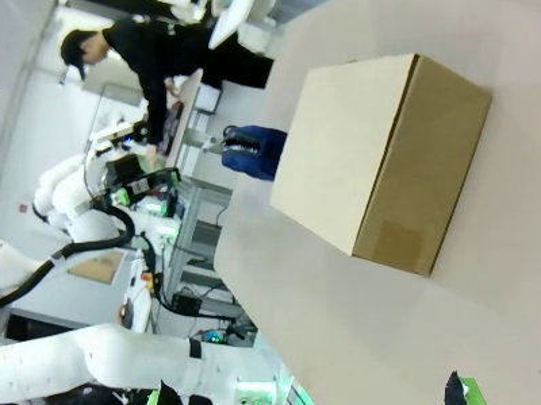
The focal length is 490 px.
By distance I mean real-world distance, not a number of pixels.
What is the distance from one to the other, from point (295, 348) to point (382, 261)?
0.274m

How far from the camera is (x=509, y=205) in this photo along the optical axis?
0.367 metres

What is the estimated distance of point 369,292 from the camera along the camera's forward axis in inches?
20.55

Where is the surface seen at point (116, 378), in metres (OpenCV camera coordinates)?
(-0.274, 0.303, 0.797)

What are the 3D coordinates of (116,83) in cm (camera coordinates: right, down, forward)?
(-181.9, -143.3, 555.4)

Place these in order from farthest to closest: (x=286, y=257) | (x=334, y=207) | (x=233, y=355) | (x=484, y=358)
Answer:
(x=233, y=355)
(x=286, y=257)
(x=334, y=207)
(x=484, y=358)

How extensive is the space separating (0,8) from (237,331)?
3386 millimetres

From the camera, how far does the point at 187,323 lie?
8.731ft

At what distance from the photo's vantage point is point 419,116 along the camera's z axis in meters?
0.407

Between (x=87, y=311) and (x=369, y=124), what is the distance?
610.8 cm

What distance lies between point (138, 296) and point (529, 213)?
101.71 inches

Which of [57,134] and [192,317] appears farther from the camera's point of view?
[57,134]

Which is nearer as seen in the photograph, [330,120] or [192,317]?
[330,120]

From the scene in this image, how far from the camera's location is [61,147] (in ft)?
18.154

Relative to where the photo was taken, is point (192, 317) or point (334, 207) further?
point (192, 317)

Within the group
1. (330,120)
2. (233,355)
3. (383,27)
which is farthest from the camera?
(233,355)

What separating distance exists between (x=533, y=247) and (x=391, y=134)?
15.1cm

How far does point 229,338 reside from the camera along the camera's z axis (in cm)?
261.4

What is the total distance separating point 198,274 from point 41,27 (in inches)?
160.23

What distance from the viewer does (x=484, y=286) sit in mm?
369

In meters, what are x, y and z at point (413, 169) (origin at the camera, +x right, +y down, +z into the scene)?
(0.124, -0.030, 0.418)

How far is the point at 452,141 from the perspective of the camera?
16.44 inches

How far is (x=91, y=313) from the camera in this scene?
19.299 feet
